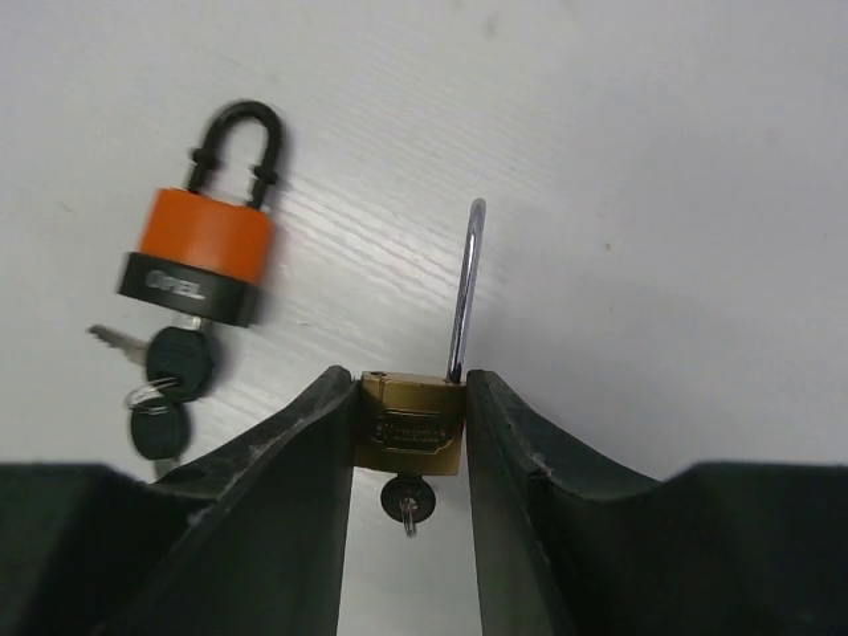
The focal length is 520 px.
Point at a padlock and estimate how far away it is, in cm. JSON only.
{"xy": [195, 264], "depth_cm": 17.9}
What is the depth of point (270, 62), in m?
0.201
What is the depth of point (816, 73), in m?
0.189
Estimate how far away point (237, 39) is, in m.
0.203
